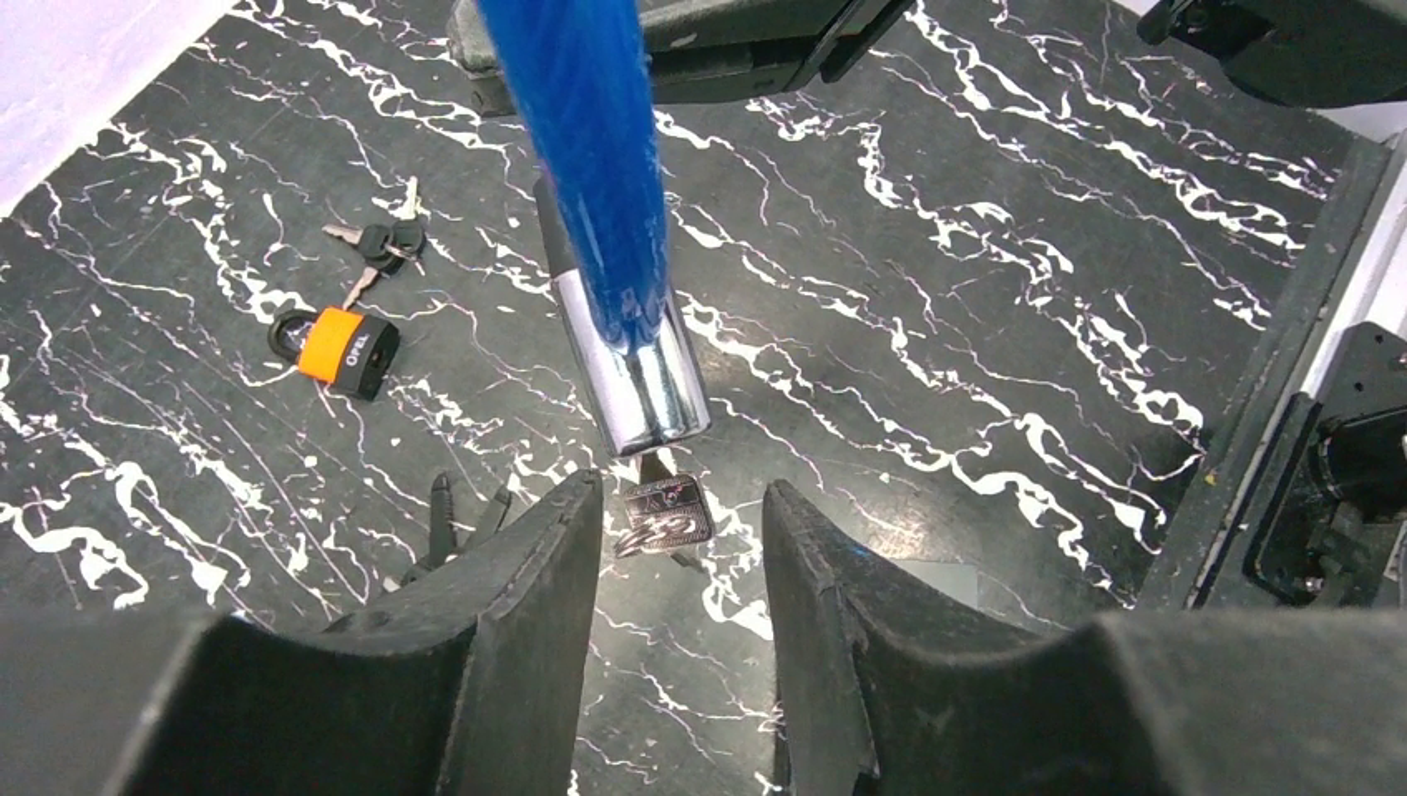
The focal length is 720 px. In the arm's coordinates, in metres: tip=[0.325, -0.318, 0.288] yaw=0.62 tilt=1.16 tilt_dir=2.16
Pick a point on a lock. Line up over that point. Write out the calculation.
Lock: pixel (344, 355)
Where the gripper would land: (678, 490)
Gap right in the picture ≈ -0.178 m
Gap up in the picture ≈ 0.114 m
Picture right, in the arm's axes = (cos(yaw), sin(yaw)) = (cos(0.62), sin(0.62)) = (0.814, 0.581)
Picture up, in the arm's axes = (-sin(yaw), cos(yaw)) = (-0.581, 0.814)
Move = gap right × picture right + gap up × picture up = -0.178 × (0.814, 0.581) + 0.114 × (-0.581, 0.814) = (-0.211, -0.011) m
New position = tip + move = (0.325, -0.318) + (-0.211, -0.011) = (0.114, -0.329) m
Distance to move = √((-0.211)² + (-0.011)²) = 0.211 m
Lined up before the move (within 0.02 m)? 0.211 ≥ 0.02, so no
